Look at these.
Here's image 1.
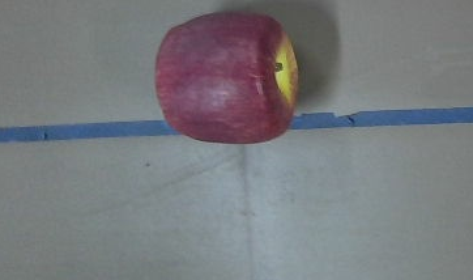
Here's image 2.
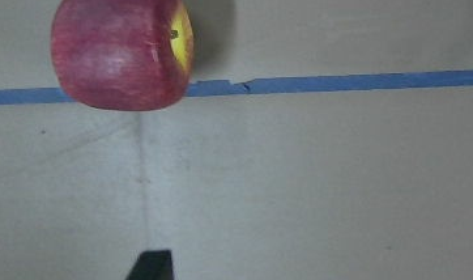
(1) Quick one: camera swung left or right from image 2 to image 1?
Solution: left
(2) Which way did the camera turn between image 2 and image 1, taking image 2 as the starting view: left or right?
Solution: left
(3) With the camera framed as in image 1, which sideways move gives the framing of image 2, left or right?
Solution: right
